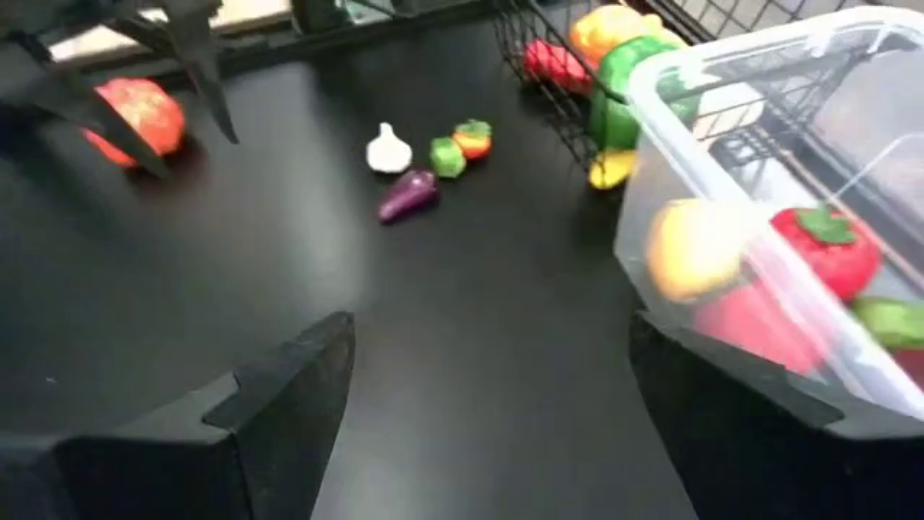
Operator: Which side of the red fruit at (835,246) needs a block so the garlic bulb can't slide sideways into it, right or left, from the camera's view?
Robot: left
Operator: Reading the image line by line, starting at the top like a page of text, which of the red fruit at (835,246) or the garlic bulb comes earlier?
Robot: the garlic bulb
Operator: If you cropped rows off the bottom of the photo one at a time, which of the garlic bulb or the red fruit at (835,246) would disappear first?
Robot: the red fruit
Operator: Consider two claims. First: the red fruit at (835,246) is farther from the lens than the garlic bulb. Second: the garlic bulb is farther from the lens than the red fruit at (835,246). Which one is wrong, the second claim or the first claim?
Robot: the first claim
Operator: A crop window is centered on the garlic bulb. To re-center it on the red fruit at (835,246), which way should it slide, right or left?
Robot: right
